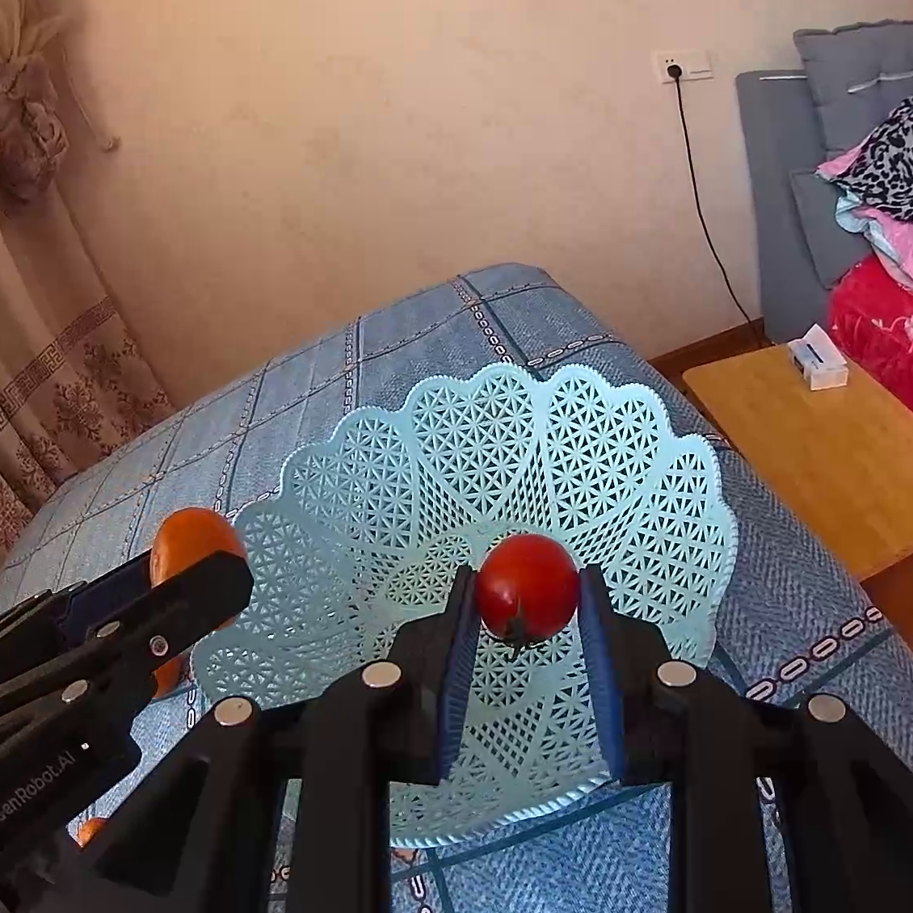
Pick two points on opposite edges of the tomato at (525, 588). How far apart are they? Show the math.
Physical size ≈ 2.6 cm
Edges: (496, 544), (556, 634)
Size in the image = √((556 - 496)² + (634 - 544)²) = 108 px
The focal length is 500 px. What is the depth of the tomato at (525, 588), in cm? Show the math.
Distance from the camera = focal length · physical size / size in the image = 500 · 2.6 / 108 = 12.0 cm
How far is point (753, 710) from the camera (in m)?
0.072
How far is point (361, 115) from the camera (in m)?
0.876
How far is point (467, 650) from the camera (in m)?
0.099
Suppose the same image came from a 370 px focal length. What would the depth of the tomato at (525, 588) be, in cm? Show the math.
Distance from the camera = focal length · physical size / size in the image = 370 · 2.6 / 108 = 8.9 cm
